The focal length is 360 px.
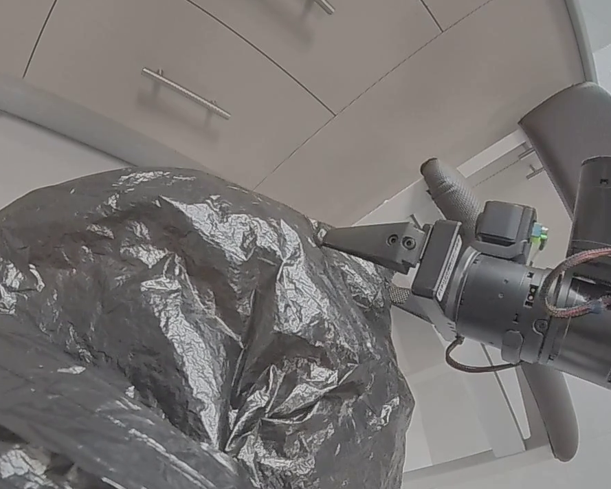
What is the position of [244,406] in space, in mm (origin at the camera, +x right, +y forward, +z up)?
(-19, 103, -50)

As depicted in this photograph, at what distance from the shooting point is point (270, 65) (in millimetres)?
551

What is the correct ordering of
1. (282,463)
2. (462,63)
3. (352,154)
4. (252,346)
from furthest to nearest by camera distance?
(352,154)
(462,63)
(252,346)
(282,463)

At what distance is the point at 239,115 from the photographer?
1.996 feet

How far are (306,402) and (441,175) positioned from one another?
29.0cm

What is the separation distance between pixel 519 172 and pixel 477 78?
0.307 meters

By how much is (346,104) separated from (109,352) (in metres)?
0.614

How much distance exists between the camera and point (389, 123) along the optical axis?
0.674 metres

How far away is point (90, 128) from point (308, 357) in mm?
657

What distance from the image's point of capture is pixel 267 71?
1.825 feet

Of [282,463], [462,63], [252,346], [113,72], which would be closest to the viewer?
[282,463]

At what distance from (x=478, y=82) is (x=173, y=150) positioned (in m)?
0.551

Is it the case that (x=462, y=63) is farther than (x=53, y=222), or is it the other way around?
(x=462, y=63)

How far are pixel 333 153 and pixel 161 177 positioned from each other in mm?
594

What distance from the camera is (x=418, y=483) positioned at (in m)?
0.416

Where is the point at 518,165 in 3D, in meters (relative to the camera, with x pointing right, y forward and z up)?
(0.488, 0.798, 0.205)

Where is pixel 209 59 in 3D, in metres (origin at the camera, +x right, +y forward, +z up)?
(-0.132, 0.521, 0.283)

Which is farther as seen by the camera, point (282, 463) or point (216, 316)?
point (216, 316)

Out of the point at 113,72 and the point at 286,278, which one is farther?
the point at 113,72

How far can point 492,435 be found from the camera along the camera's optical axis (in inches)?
14.32

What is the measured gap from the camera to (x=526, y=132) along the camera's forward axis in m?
0.623

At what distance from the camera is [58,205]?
12.4cm

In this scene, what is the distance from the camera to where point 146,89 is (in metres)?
0.526
